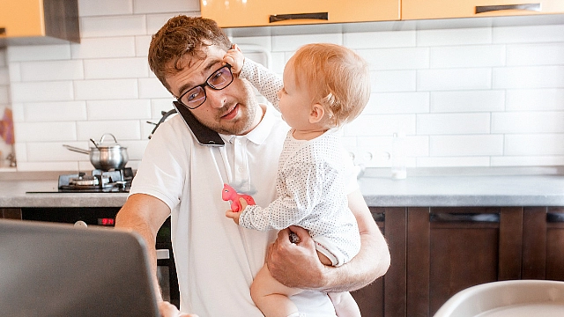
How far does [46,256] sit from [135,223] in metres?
0.71

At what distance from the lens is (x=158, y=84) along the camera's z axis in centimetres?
256

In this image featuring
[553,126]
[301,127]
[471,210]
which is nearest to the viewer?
[301,127]

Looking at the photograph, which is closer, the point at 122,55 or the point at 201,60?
the point at 201,60

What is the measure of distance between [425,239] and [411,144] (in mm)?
669

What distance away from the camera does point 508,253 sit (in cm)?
192

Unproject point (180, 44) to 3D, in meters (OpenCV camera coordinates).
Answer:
(-0.26, -0.29, 1.21)

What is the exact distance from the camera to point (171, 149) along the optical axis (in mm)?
1246

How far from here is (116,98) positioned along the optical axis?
259 cm

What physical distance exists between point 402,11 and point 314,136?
1.13m

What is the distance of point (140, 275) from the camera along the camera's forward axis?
43 cm

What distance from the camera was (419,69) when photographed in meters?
2.42

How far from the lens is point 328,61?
108 cm

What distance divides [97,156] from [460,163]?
183 cm

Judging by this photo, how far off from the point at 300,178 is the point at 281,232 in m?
0.17

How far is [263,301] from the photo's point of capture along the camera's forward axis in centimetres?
117

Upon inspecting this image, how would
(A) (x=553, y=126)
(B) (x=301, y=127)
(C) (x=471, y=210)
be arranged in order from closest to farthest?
(B) (x=301, y=127), (C) (x=471, y=210), (A) (x=553, y=126)

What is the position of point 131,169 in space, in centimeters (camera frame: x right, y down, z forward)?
(-79, 6, 254)

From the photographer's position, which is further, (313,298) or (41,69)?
(41,69)

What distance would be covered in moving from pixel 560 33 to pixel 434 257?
131 cm

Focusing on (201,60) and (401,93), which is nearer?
(201,60)

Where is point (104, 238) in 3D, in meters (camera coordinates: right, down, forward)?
(-0.16, 0.07, 0.42)

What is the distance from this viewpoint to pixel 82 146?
264cm
